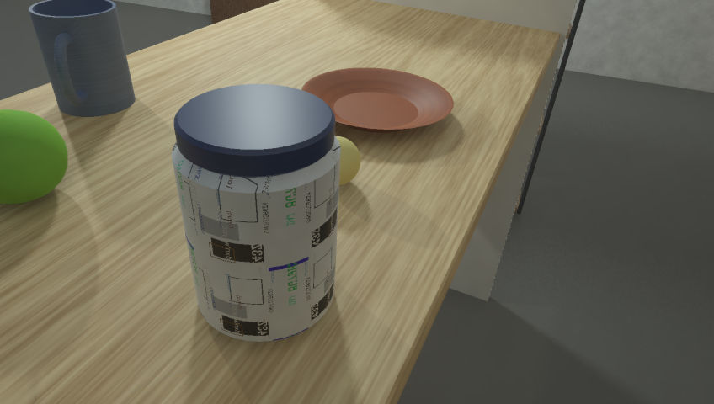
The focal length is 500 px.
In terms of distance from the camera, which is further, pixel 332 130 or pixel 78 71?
pixel 78 71

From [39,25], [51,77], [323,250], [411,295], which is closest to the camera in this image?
[323,250]

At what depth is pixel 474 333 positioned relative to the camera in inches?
47.01

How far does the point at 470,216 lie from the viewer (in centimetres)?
41.7

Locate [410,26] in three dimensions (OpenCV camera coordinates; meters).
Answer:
(0.094, -0.308, 0.875)

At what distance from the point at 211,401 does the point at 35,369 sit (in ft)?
0.332

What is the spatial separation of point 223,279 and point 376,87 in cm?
40.7

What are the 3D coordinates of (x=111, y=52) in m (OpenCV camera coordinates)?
(-0.250, -0.152, 0.508)

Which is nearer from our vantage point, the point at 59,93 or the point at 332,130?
the point at 332,130

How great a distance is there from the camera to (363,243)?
1.249ft

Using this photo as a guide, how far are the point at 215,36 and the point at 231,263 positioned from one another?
603 millimetres

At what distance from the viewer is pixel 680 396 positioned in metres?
1.084

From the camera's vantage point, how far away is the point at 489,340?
3.871 feet

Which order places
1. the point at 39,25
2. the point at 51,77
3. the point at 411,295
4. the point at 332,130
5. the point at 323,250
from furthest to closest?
the point at 51,77
the point at 39,25
the point at 411,295
the point at 323,250
the point at 332,130

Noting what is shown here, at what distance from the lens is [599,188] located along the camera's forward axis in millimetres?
1774

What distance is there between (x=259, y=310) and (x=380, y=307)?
0.086 meters

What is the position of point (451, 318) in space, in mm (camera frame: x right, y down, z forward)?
(233, 287, 1229)

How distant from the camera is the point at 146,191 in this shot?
1.379 feet

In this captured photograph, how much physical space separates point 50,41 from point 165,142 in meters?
0.144

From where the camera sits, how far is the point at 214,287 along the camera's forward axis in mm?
275

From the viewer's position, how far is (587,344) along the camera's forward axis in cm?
118.7

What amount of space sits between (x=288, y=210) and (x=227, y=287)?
2.40 inches

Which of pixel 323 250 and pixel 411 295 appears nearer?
pixel 323 250
